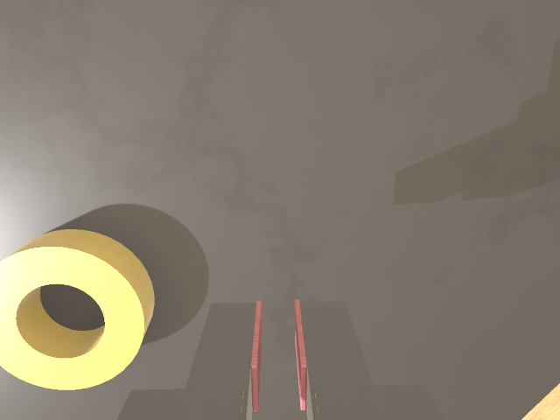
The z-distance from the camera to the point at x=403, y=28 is 0.153 m.
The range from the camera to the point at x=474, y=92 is 0.162 m.
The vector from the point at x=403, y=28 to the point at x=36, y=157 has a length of 0.147 m.
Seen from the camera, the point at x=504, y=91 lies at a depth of 0.163 m.
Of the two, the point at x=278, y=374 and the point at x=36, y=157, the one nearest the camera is the point at x=36, y=157.
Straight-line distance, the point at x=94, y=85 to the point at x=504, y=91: 0.159 m.
